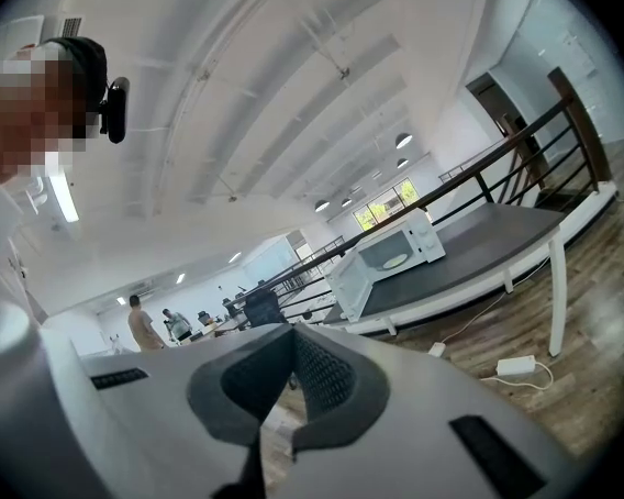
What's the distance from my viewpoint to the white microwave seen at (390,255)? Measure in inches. approximately 43 inches
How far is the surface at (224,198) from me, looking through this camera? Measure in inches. approximately 177 inches
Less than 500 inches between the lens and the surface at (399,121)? yes
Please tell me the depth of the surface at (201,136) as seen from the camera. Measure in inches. approximately 89 inches
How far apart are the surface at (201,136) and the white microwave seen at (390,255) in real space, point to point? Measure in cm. approximately 348 centimeters
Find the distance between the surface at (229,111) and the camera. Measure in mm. approximately 2163 millimeters
